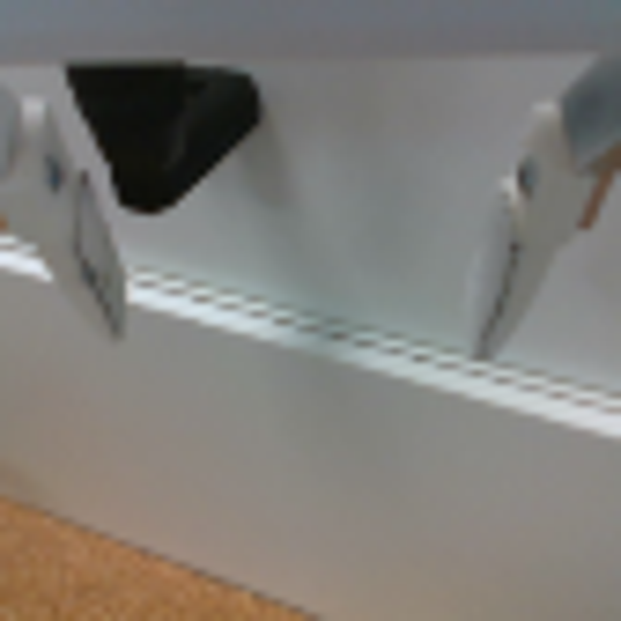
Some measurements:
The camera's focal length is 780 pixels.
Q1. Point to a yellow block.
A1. This photo doesn't show any yellow block.

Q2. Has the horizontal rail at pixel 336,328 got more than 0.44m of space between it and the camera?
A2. No.

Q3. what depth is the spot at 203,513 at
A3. 0.472m or so.

